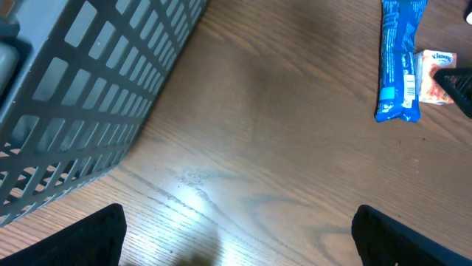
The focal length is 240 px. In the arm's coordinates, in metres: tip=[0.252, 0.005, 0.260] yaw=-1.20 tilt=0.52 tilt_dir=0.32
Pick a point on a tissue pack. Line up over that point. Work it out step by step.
Tissue pack: pixel (431, 77)
Spot straight below the gripper: (231, 166)
Gap right in the image ~ 0.294 m
Gap up in the image ~ 0.135 m
Image right, in the arm's axes = (cos(yaw), sin(yaw)) = (cos(-1.20), sin(-1.20)) = (0.362, -0.932)
Image up, in the arm's axes = (-sin(yaw), cos(yaw)) = (0.932, 0.362)
Move = gap right * image right + gap up * image up = 0.294 * (0.362, -0.932) + 0.135 * (0.932, 0.362) = (0.232, -0.225) m
New position = tip + move = (0.252, 0.005) + (0.232, -0.225) = (0.484, -0.220) m
Length of the move = sqrt(0.232**2 + (-0.225)**2) = 0.323 m
Lined up already (within 0.02 m)? 0.323 >= 0.02, so no
